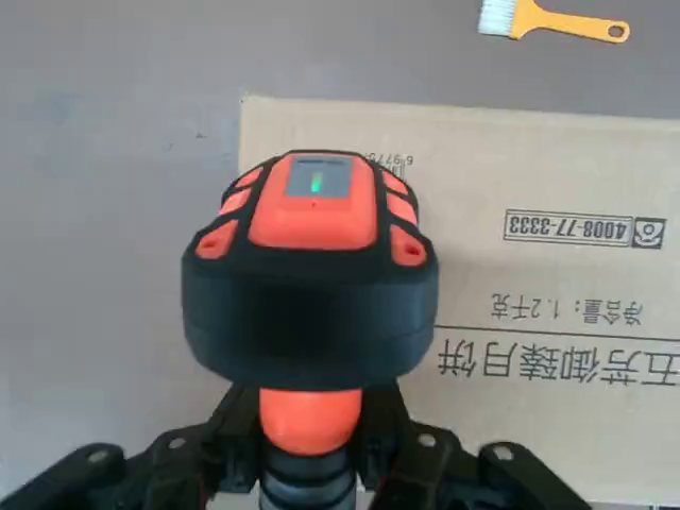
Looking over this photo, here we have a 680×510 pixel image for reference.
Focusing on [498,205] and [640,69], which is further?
[640,69]

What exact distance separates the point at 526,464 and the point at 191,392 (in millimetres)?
438

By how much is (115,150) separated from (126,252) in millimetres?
107

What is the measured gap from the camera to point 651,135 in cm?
19.3

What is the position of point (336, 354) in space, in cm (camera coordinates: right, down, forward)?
(-0.1, 1.8, 7.8)

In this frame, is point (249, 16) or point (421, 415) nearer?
point (421, 415)

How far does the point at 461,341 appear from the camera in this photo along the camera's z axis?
0.680ft

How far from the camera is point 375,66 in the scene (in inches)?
16.05

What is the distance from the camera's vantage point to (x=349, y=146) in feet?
0.644

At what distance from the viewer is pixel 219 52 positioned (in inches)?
16.08

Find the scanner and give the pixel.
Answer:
(310, 267)

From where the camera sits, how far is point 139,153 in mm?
424

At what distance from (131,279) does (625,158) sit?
447mm

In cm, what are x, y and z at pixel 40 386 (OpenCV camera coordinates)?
(-34.4, 14.4, 46.3)

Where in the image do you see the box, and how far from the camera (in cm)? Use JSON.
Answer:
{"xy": [531, 320], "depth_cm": 20.5}

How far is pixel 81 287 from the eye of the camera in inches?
17.53

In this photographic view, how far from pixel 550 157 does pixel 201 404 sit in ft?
1.406

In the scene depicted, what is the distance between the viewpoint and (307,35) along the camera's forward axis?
0.405m
